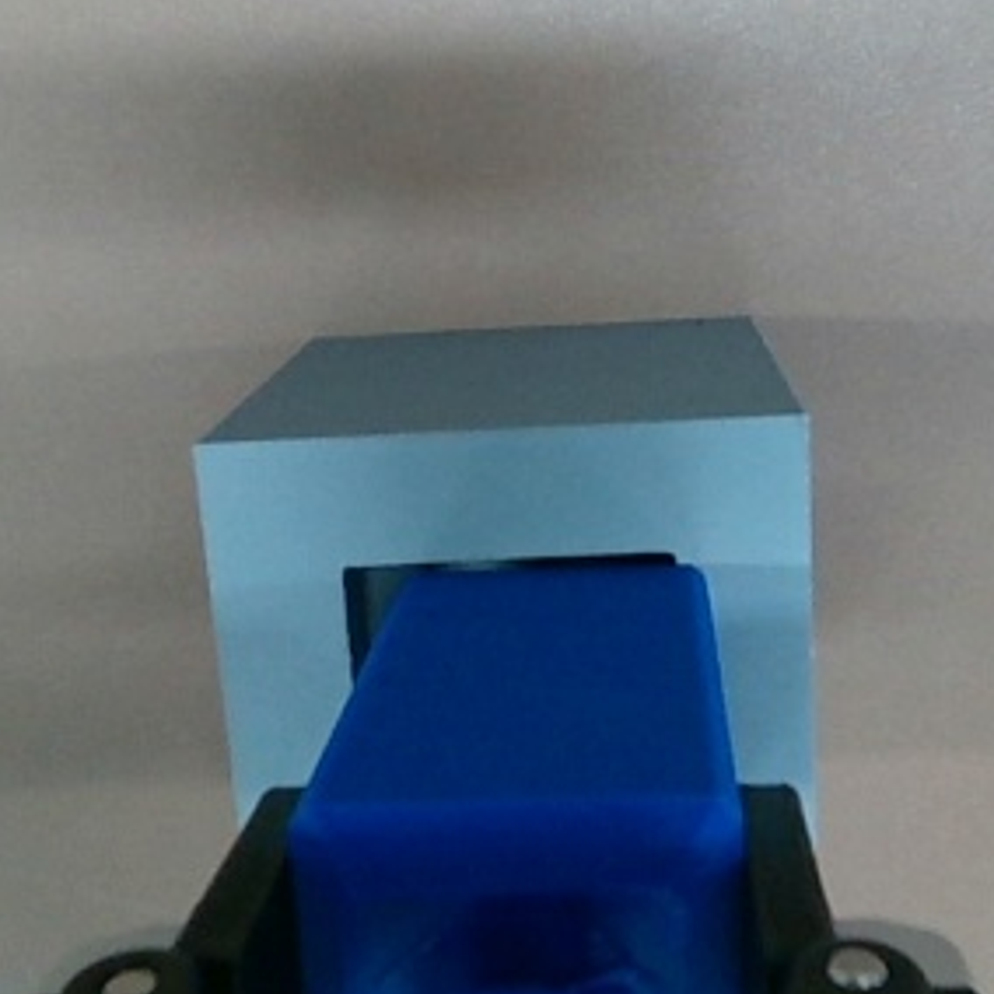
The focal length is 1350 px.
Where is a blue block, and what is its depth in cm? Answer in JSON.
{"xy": [523, 831], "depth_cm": 12.9}
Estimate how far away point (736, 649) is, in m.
0.20
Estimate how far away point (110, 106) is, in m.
0.27
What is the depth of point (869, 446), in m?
0.28
